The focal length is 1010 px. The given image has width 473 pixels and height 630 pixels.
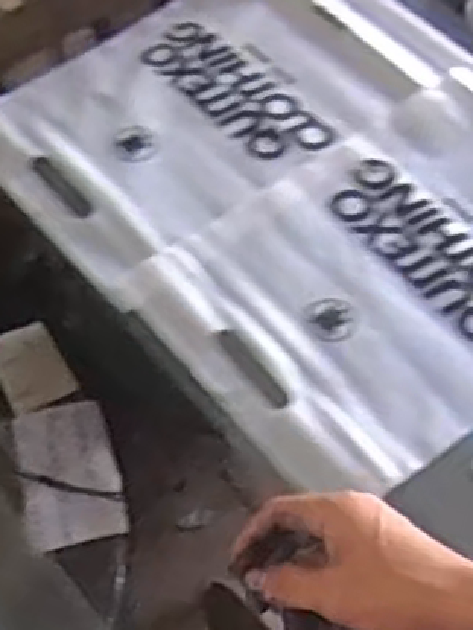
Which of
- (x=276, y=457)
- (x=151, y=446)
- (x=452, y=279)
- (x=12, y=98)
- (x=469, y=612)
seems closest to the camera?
(x=469, y=612)

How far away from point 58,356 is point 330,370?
2.847 ft

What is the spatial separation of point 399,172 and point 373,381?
0.187 meters

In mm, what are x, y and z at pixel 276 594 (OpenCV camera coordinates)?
(21, 149, 526)

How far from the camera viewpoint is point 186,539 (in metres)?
1.524

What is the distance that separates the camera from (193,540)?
152.6 cm

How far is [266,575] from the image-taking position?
530 millimetres

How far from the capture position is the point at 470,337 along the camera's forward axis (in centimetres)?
70.4

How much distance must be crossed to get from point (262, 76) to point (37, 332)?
2.498ft

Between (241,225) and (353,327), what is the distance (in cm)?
12.2

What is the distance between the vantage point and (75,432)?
4.614ft

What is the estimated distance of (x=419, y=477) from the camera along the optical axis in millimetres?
644

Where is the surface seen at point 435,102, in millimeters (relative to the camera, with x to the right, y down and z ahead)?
(159, -167, 826)

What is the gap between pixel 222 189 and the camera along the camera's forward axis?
78.1cm

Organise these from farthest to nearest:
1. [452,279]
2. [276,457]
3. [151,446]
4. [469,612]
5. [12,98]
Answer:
[151,446] > [12,98] > [452,279] > [276,457] > [469,612]

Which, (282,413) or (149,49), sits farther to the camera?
(149,49)

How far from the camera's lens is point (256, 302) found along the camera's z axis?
725mm

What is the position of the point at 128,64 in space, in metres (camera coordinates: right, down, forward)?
(-0.090, -0.206, 0.867)

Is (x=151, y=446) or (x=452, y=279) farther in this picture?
(x=151, y=446)

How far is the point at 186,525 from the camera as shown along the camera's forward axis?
5.019ft

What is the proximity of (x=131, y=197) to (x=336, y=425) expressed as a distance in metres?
0.246

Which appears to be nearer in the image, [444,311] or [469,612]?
[469,612]

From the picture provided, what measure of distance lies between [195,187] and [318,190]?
94mm
